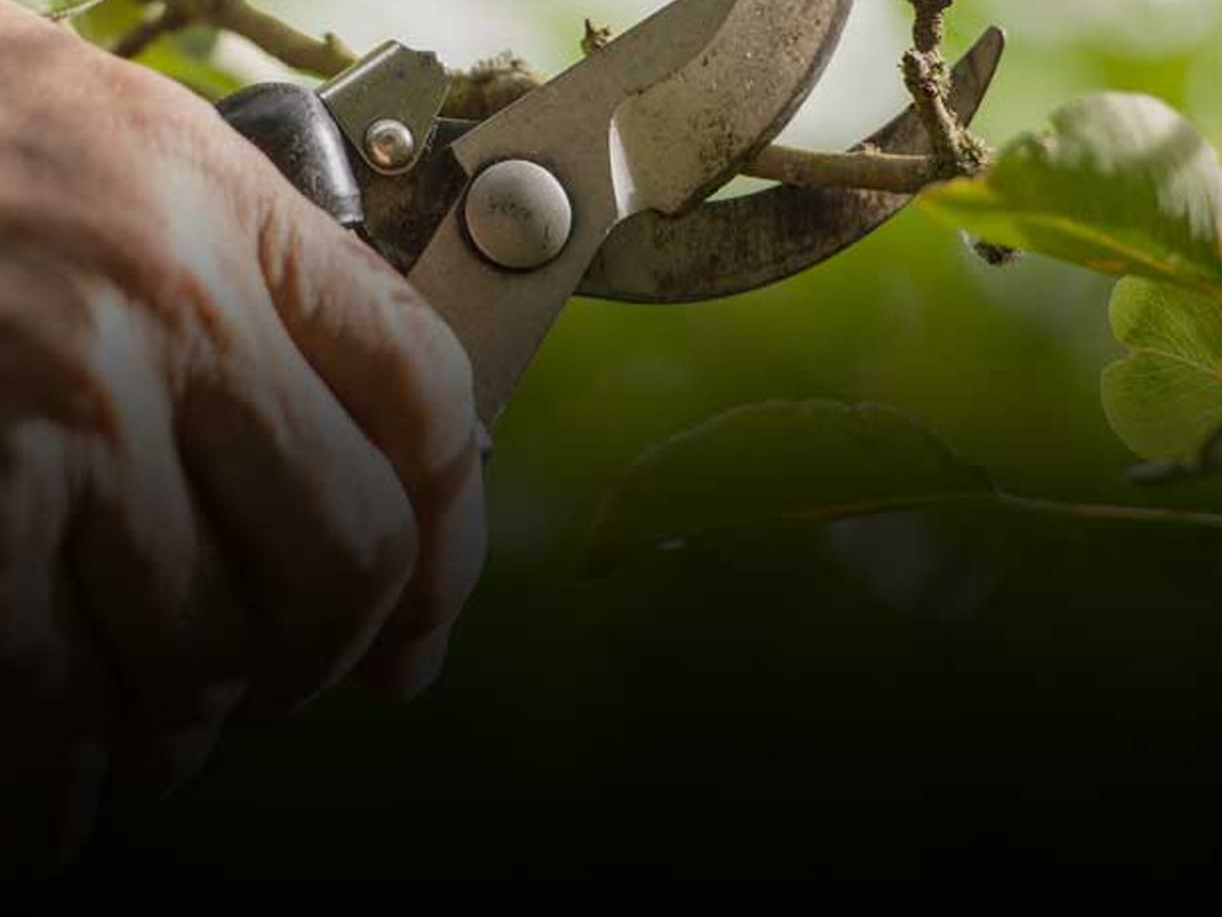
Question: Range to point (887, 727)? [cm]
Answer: 51.5

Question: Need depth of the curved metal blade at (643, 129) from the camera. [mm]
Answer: 356

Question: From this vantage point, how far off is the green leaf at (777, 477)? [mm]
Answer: 337

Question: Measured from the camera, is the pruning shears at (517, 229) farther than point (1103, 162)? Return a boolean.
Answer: true

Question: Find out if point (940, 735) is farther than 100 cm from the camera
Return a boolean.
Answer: false

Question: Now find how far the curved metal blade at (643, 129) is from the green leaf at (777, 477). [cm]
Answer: 5.2

